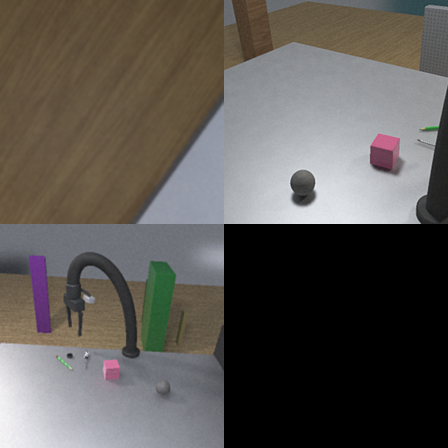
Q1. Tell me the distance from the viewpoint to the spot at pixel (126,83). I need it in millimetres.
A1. 1184

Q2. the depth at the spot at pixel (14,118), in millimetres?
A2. 1241

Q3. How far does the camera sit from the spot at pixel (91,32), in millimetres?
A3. 1183

